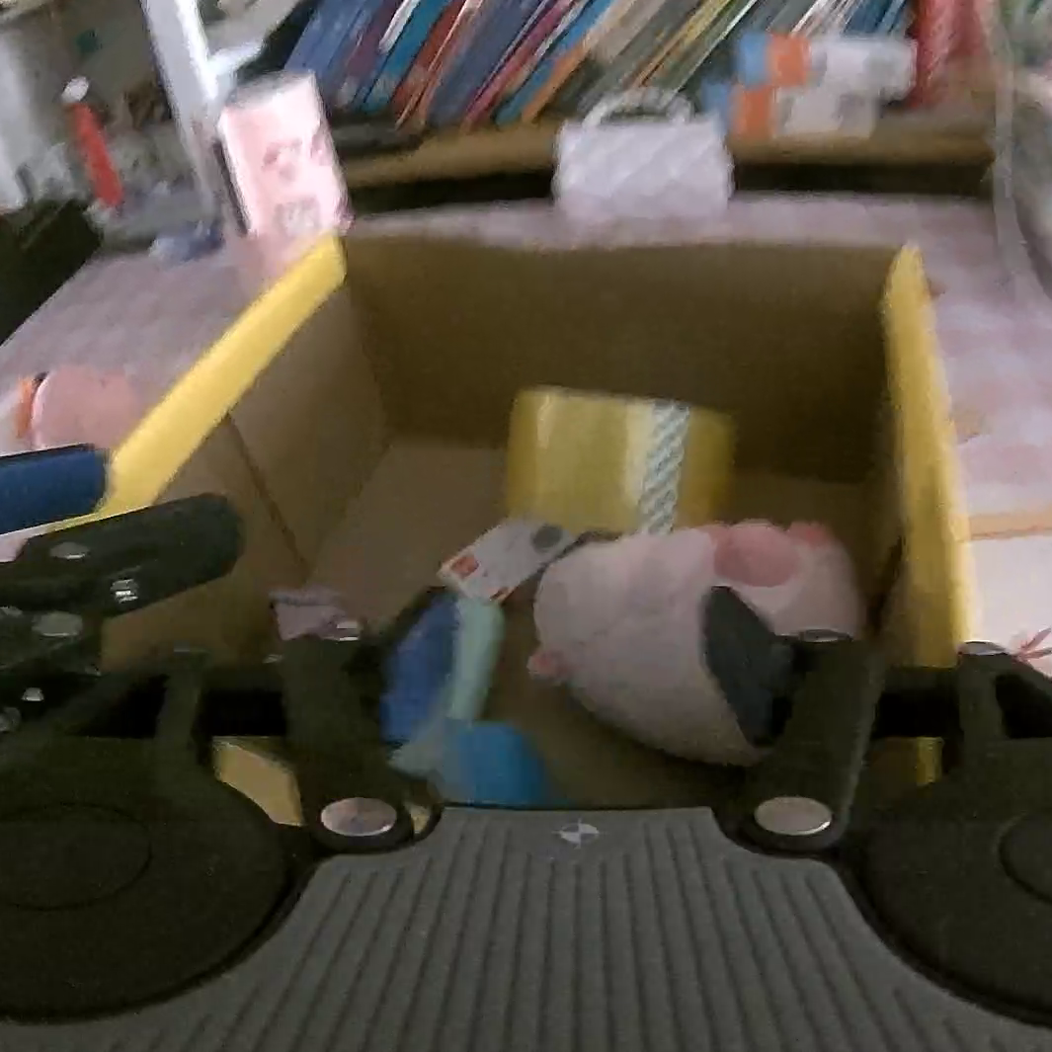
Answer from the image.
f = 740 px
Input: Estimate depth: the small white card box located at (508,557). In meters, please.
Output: I'd say 0.292 m.
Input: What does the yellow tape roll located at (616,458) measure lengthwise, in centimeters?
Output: Approximately 8.1 cm.
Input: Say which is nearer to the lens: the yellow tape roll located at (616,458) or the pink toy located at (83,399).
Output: That would be the yellow tape roll.
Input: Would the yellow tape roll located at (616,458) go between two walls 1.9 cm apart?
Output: no
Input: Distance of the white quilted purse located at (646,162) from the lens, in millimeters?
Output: Around 512 mm.
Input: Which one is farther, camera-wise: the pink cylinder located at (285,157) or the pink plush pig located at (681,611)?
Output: My answer is the pink cylinder.
